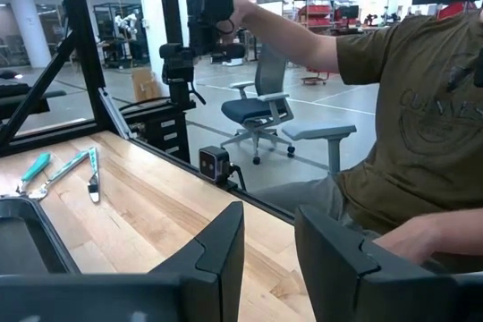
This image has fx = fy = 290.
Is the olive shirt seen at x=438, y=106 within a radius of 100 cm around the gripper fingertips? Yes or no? Yes
